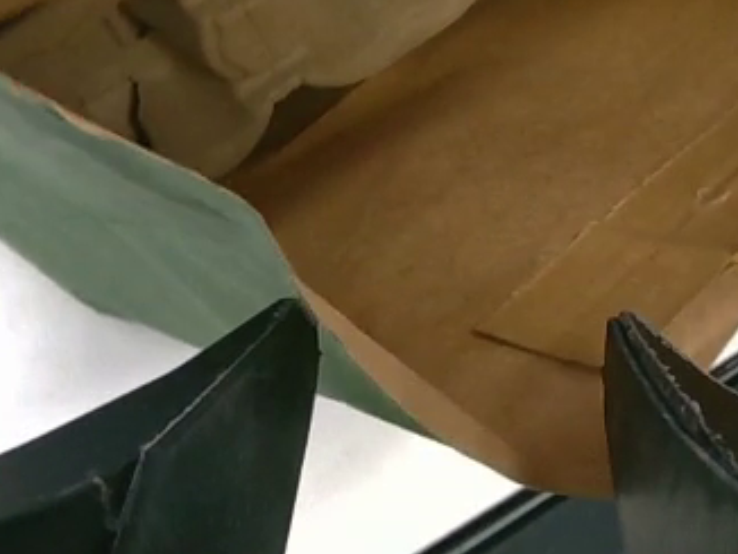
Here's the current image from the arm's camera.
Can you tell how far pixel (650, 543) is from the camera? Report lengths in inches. 4.0 in
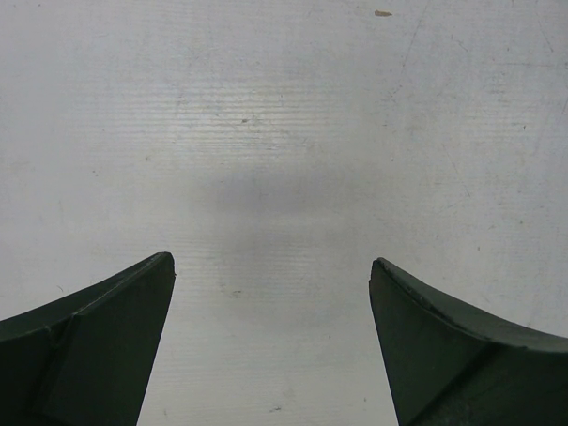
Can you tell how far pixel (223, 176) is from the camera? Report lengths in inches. 10.7 in
